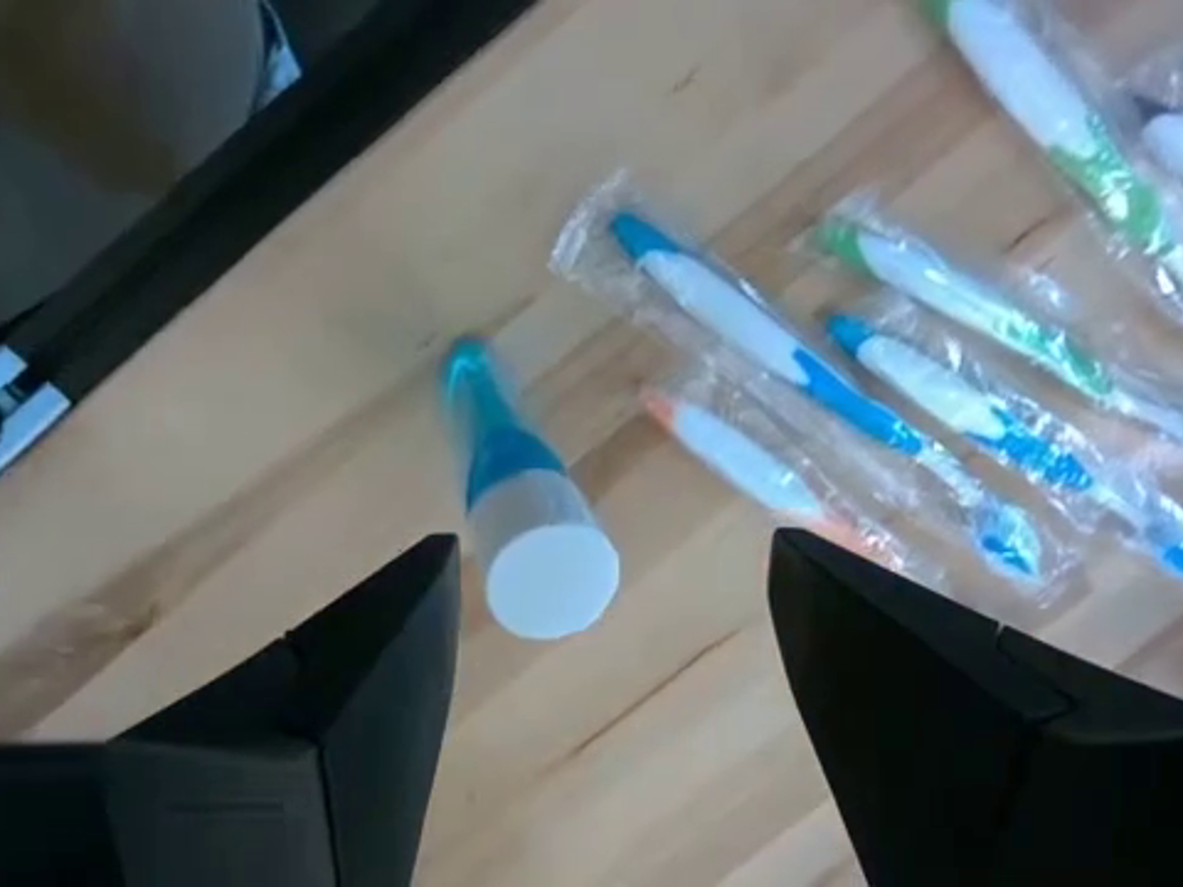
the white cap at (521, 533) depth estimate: 12.2 centimetres
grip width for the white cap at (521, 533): 1.9 centimetres
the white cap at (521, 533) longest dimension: 2.7 centimetres
